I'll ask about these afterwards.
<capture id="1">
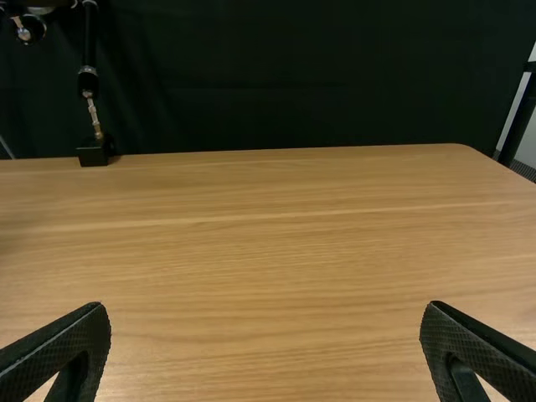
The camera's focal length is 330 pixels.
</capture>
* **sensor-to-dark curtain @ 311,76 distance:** 65.8 centimeters
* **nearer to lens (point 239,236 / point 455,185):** point 239,236
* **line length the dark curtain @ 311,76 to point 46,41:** 49.8 centimeters
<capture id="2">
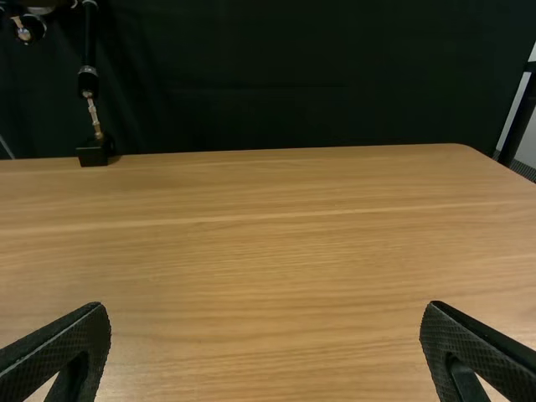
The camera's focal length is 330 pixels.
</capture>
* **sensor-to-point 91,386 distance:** 8.6 centimeters
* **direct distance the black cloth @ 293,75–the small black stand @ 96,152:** 40.1 centimeters
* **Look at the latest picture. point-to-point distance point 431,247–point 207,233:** 25.9 centimeters
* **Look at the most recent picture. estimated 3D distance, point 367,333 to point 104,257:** 27.7 centimeters
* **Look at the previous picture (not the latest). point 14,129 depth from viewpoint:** 65.0 centimeters
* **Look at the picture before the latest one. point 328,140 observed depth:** 73.1 centimeters
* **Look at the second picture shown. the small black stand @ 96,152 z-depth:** 55.4 centimeters
